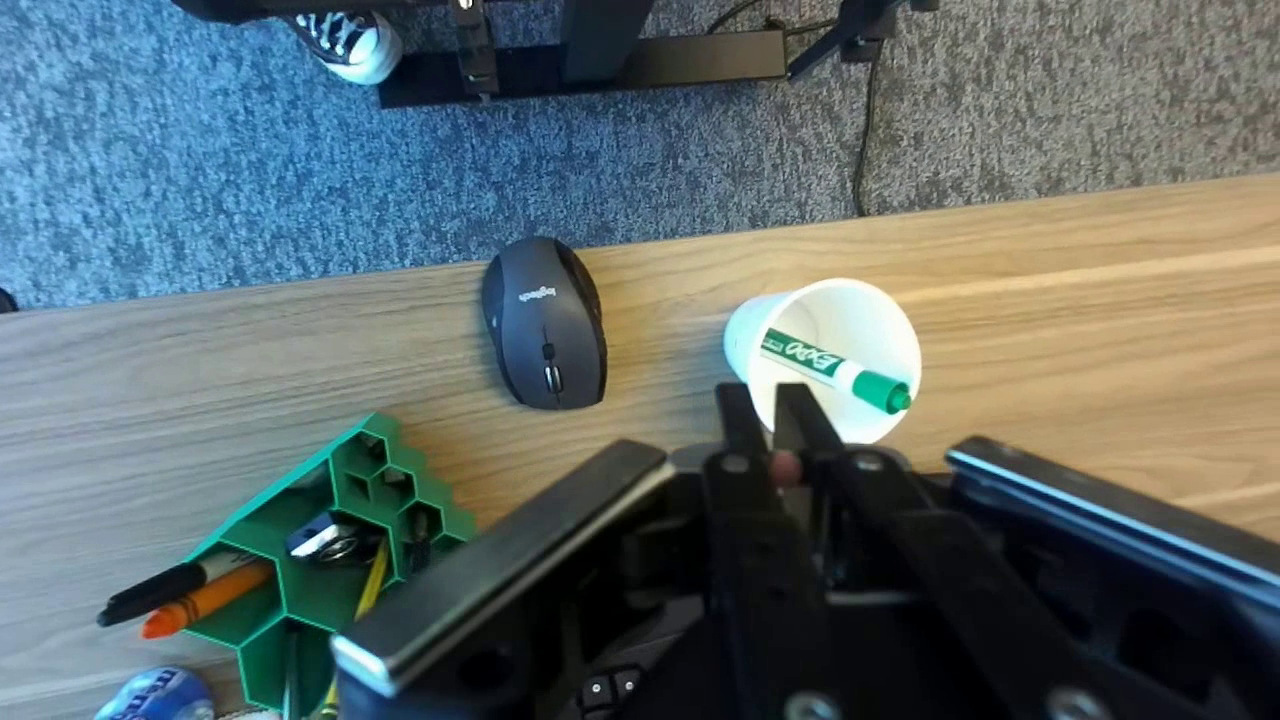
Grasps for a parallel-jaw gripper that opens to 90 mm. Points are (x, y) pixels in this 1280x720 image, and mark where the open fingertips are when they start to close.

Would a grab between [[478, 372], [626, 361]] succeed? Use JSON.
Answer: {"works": true}

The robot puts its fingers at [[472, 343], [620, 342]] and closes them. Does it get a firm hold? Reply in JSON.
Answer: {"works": true}

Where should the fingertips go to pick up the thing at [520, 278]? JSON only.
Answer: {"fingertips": [[469, 331], [618, 318]]}

